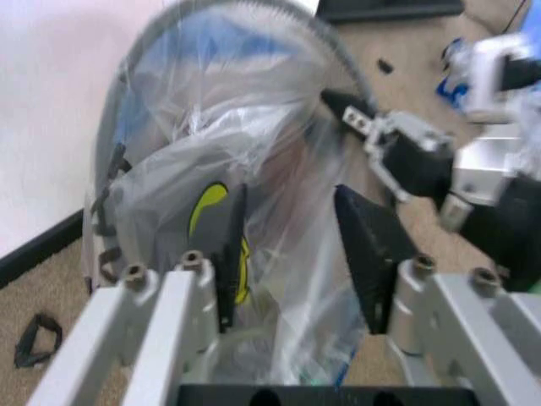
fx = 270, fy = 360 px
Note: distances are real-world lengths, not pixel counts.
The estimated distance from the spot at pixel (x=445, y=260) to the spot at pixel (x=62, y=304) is 0.825 m.
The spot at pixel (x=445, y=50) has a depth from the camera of 0.995 m.
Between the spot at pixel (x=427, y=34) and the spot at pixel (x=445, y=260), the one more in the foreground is the spot at pixel (x=445, y=260).
